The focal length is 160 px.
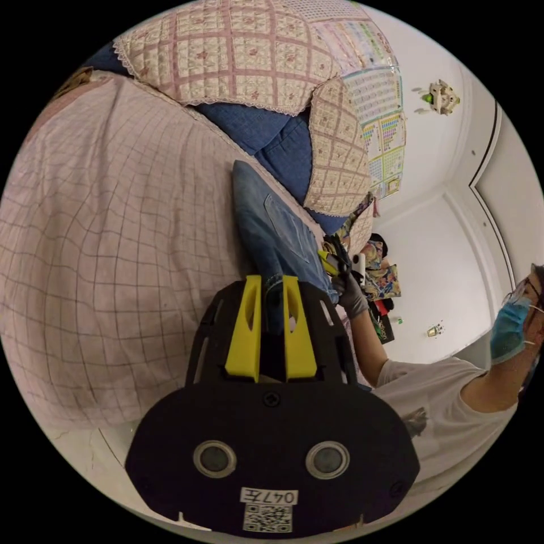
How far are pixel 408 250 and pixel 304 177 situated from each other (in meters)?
3.142

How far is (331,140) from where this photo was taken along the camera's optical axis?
0.705m

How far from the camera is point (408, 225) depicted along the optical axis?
2.560m

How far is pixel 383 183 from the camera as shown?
183.2cm

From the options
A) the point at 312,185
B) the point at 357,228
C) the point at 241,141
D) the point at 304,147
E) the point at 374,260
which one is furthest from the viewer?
the point at 374,260

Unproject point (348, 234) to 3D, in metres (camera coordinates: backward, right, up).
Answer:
(-1.782, 0.908, 0.507)

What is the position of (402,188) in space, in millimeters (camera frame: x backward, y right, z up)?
(-1998, 2257, 1539)

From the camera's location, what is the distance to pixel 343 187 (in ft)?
3.500

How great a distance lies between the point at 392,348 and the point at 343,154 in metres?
3.576

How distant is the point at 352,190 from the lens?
1168mm

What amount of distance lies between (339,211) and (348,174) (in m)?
0.346

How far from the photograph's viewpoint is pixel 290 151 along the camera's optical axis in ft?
2.289

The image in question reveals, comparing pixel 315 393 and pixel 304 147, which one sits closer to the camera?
pixel 315 393

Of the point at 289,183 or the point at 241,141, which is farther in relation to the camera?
the point at 289,183

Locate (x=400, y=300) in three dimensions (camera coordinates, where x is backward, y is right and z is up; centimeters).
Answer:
(-264.7, 258.0, -49.8)

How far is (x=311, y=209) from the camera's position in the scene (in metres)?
1.130

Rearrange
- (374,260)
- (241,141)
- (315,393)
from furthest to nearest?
(374,260) → (241,141) → (315,393)

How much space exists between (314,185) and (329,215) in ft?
1.283

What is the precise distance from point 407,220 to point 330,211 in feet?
9.308

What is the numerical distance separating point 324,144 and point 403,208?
3048 millimetres

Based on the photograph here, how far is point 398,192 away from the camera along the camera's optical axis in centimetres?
211.1

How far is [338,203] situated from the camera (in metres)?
1.176

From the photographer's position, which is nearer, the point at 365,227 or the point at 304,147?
the point at 304,147
